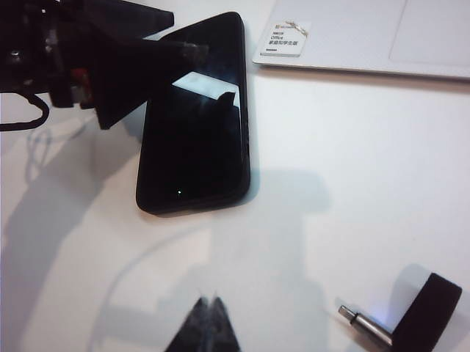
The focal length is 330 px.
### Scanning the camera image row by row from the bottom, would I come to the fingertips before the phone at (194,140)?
yes

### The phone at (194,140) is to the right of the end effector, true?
no

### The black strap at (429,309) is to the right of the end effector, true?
yes

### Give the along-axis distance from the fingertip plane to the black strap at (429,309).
30 millimeters

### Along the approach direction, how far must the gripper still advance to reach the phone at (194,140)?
144 millimeters

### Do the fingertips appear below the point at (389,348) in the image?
no

